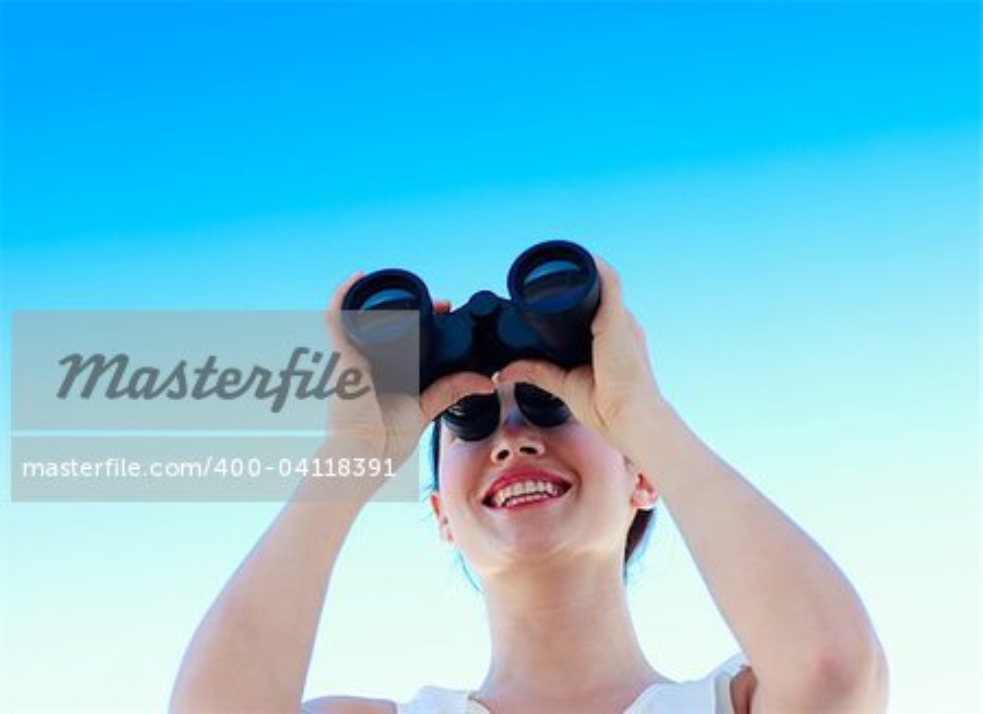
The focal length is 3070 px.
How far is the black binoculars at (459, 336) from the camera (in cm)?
196.5
